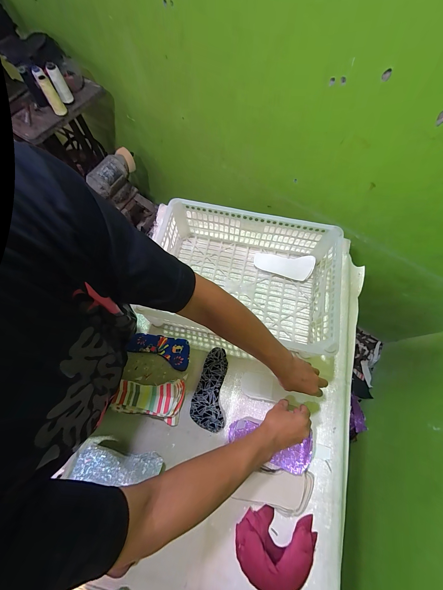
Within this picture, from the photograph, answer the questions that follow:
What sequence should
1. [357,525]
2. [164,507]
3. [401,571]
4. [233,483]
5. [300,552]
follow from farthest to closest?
[357,525] > [401,571] > [300,552] > [233,483] > [164,507]

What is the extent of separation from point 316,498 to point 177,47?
1.277m

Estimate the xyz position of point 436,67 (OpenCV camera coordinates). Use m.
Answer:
(0.413, -0.438, 0.434)

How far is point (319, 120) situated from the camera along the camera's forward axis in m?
0.629

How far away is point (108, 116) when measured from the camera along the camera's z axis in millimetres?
1186

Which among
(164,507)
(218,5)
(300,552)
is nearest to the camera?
(164,507)

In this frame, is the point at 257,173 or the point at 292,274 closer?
the point at 292,274

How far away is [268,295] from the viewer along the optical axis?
64.9cm

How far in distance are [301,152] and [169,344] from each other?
0.726m

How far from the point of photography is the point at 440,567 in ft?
1.983

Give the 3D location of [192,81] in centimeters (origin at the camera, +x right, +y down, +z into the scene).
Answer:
(-9.6, -72.3, 76.2)

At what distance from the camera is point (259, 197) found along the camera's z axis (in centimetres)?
96.5

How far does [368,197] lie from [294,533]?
887 mm

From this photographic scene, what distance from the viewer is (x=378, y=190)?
0.674 metres

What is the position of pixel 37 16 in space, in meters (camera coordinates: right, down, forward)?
(-0.738, -1.116, 0.905)

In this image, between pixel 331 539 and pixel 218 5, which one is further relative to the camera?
pixel 218 5

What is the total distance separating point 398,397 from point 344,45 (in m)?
1.234

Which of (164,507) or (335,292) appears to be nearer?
(164,507)

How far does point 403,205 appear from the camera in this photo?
2.169 feet

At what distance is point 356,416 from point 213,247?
109.4 cm

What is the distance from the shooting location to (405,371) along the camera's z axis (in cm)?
105.0

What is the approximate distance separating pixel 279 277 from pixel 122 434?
0.569 meters

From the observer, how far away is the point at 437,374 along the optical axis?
34.88 inches
